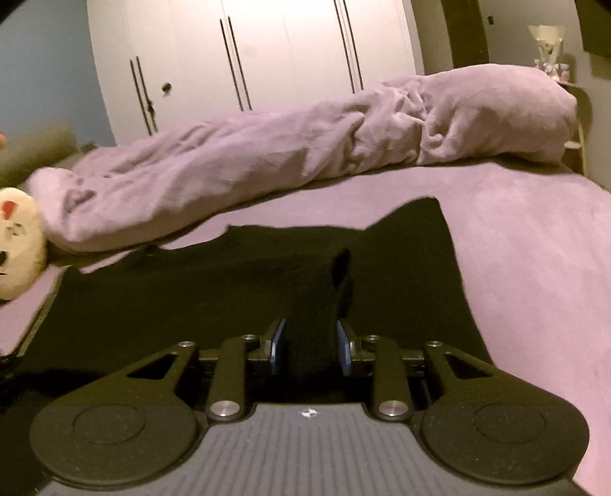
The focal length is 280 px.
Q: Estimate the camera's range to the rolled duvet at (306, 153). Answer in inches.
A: 17.4 inches
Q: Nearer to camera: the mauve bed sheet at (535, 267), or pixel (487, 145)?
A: the mauve bed sheet at (535, 267)
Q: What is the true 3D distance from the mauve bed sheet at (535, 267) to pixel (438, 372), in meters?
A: 0.208 meters
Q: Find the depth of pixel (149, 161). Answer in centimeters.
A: 70.7 centimeters
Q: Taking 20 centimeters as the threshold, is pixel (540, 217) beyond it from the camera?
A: yep
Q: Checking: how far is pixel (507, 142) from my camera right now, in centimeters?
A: 36.1 centimeters
